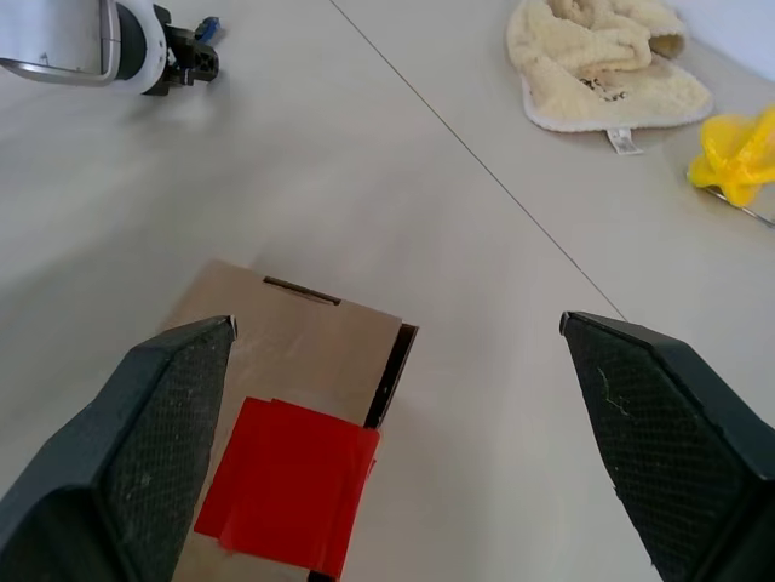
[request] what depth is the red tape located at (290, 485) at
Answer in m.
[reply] 0.144m
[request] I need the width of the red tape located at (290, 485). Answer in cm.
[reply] 4.4cm
